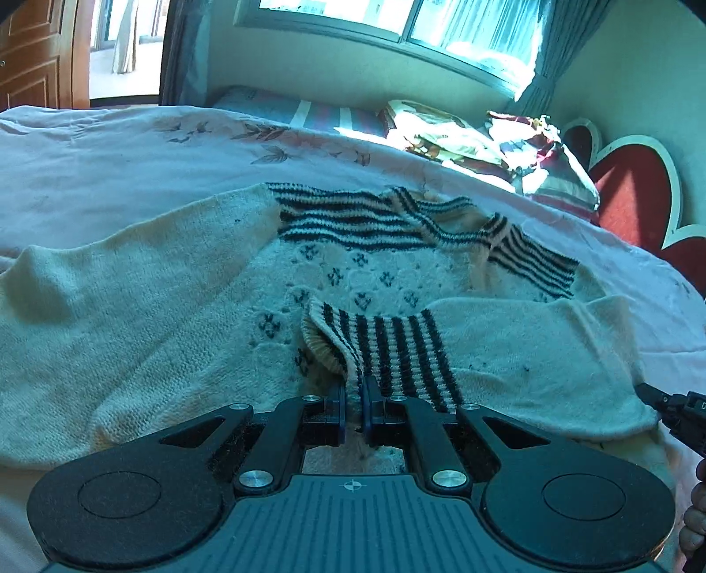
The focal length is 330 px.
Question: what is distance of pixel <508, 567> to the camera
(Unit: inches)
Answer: 1.5 inches.

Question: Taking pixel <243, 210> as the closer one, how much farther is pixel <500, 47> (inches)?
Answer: 47.3 inches.

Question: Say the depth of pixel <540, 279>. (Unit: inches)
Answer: 11.4 inches.

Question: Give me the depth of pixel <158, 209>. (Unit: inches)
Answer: 8.4 inches.

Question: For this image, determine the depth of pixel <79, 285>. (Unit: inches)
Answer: 5.9 inches.

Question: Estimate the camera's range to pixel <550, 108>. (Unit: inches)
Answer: 57.5 inches.

